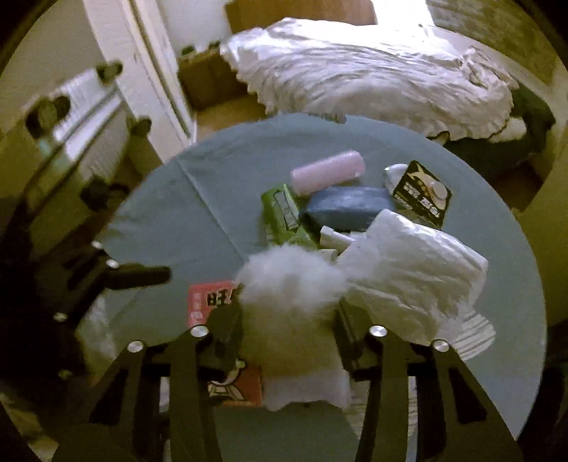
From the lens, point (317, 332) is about 10.0 cm away.
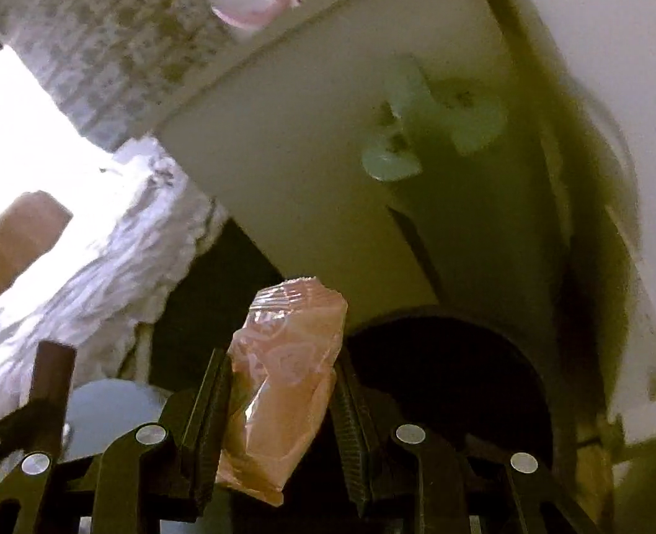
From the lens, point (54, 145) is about 207.2 cm away.
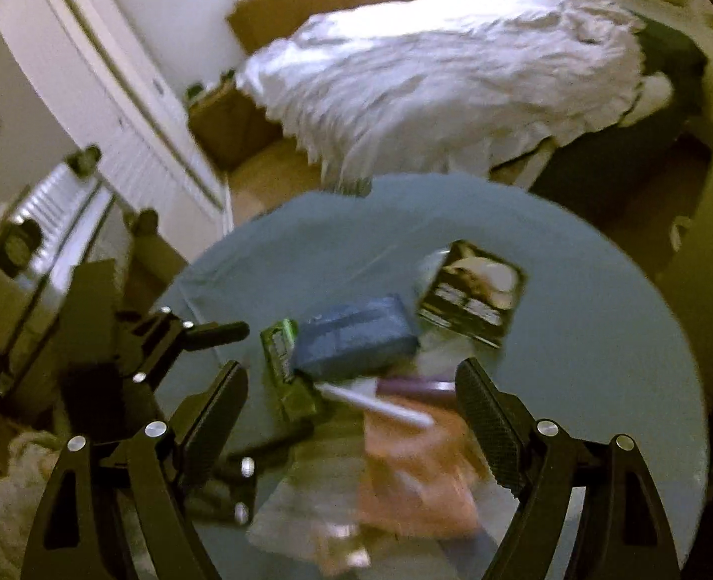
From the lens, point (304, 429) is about 19.9 cm away.
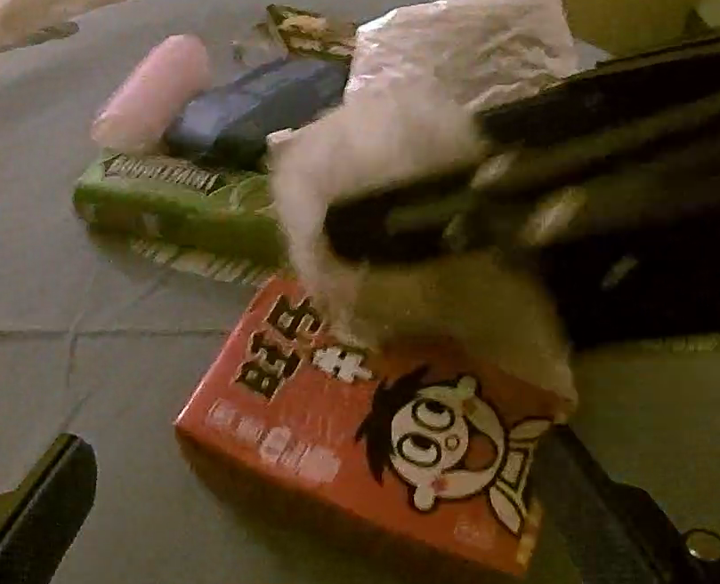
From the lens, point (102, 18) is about 27.9 cm away.
